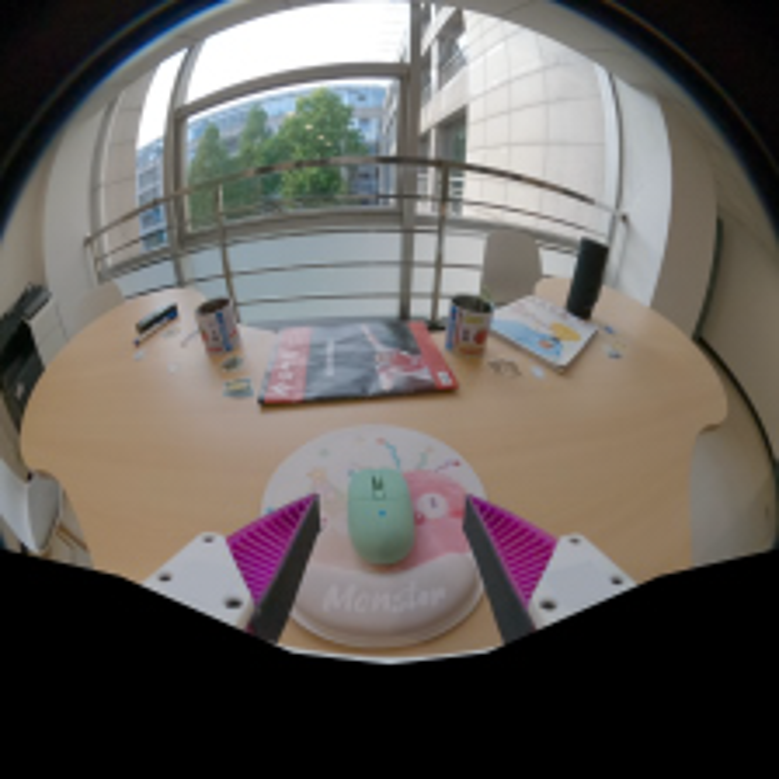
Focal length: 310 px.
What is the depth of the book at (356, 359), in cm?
50.0
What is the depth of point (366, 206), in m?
1.562
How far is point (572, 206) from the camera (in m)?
1.502
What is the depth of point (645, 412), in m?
0.402
